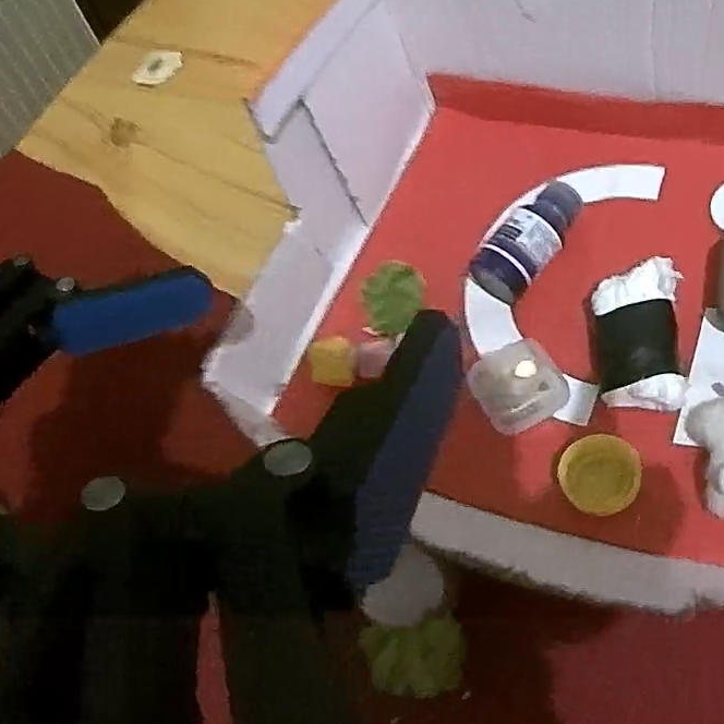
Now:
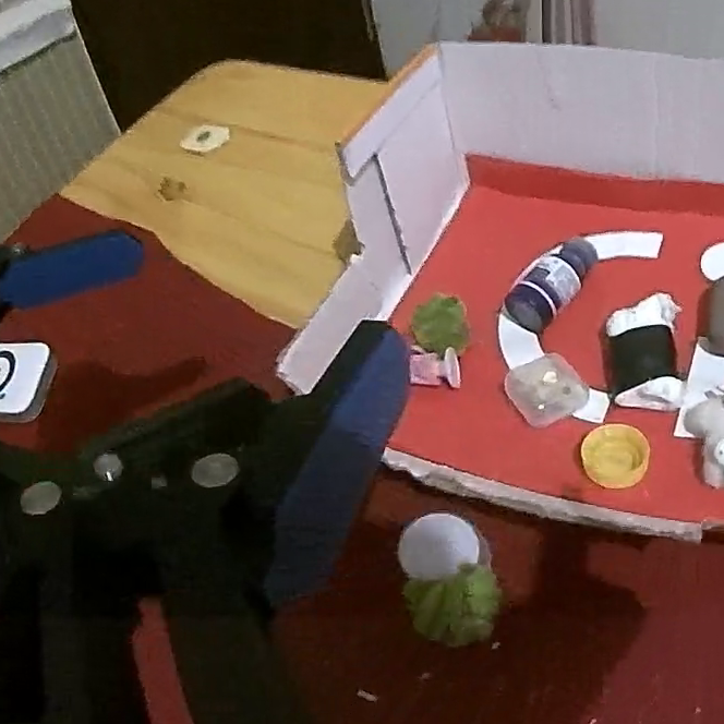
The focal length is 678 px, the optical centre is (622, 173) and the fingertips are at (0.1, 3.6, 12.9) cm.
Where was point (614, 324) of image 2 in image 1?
[601, 298]
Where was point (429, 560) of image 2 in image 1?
[388, 605]
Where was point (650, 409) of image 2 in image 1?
[644, 410]
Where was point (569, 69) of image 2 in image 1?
out of view
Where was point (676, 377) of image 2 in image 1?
[676, 373]
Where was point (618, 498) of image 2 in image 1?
[604, 529]
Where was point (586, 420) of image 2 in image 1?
[567, 422]
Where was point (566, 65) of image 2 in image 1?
out of view
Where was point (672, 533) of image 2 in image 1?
[667, 575]
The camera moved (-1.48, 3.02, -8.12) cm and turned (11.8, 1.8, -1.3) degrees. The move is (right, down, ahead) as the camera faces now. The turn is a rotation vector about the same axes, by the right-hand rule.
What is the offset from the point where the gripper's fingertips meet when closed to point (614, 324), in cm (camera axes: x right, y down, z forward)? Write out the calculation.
Same point in image 1: (601, 298)
Lens distortion: small
Corrected for the turn = (601, 298) rotated by (-11.8, -1.8, 1.3) degrees = (573, 450)
Parallax in y = 450 - 324 = 126 px
Pixels from centre = 450 - 173 = 277 px
Depth = (focal length * move down - pixels from centre * move ahead) / parallax = (678 * 3.02 - 277 * (-8.12)) / 126 = (2047.56 - (-2249.24)) / 126 = 4296.8 / 126 = 34.1 cm
Right of the camera = (x - centre x) * depth / focal length = (614 - 622) * 34.1 / 678 = -0.4 cm
Down from the camera = (y - centre y) * depth / focal length = (324 - 173) * 34.1 / 678 = 7.6 cm
From the fingertips = (right, down, depth) - fingertips = (-0.4, 7.6, 34.1) - (0.1, 3.6, 12.9) = (-0.5, 4.0, 21.2) cm
Between the fingers? no
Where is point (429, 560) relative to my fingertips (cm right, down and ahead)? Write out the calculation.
Same point in image 1: (388, 605)
Lens distortion: too large to triangulate
Depth by eye ≈ 24.8 cm
Right of the camera ≈ -8.3 cm
Down from the camera ≈ 16.7 cm
From the fingertips = (right, down, depth) - fingertips = (-8.3, 16.7, 24.8) - (0.1, 3.6, 12.9) = (-8.4, 13.1, 11.9) cm
Between the fingers? no
